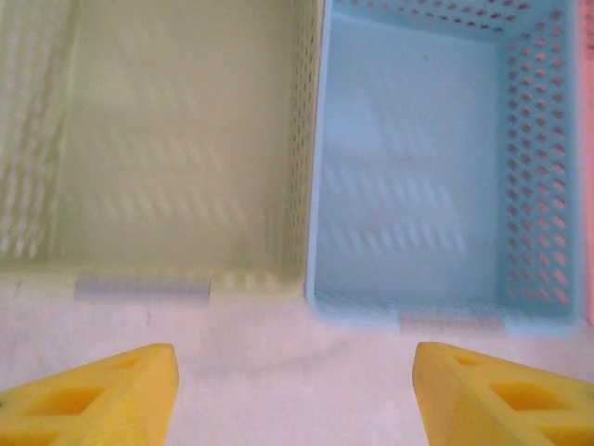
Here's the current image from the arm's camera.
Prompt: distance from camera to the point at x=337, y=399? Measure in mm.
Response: 313

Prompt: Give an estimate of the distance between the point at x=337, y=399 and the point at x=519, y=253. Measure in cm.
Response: 20.5

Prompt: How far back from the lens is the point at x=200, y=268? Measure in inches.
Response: 12.1

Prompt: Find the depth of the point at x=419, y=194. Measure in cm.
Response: 34.2

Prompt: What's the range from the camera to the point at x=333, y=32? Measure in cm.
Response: 34.7

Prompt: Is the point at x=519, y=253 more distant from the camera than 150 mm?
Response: yep

